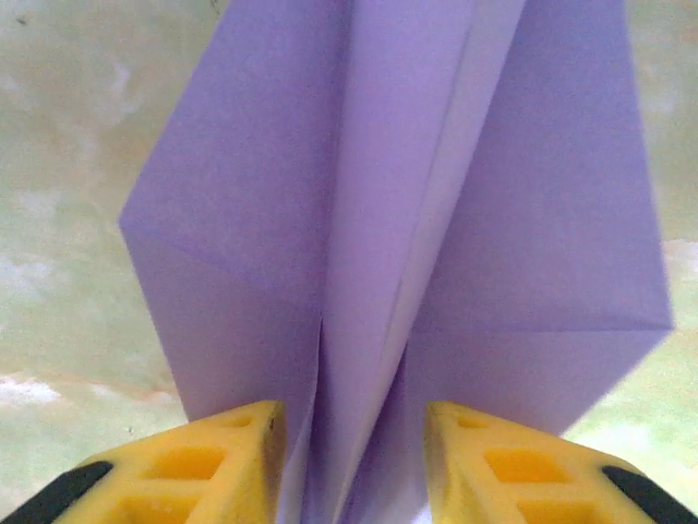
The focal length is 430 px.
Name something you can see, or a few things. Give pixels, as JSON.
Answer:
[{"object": "paper", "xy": [393, 217]}]

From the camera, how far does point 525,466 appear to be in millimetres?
71

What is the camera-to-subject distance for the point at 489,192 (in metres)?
0.088

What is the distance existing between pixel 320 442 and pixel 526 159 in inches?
3.01

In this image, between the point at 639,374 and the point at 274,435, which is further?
the point at 639,374

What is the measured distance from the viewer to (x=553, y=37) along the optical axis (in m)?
0.093

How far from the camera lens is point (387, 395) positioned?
0.089 m

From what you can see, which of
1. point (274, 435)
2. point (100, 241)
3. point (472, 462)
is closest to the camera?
point (472, 462)

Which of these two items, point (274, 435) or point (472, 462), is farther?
point (274, 435)

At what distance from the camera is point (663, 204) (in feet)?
0.345

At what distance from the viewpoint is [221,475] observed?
2.43 inches

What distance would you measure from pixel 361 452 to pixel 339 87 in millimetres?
77

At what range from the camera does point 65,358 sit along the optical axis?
0.110m

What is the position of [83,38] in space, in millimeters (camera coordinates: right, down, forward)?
(-63, -53, 101)

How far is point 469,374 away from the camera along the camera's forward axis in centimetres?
8.5

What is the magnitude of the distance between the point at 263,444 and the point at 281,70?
75 mm

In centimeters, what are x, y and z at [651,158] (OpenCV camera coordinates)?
(7.4, -2.5, 10.4)

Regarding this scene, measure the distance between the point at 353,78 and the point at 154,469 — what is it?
81 millimetres
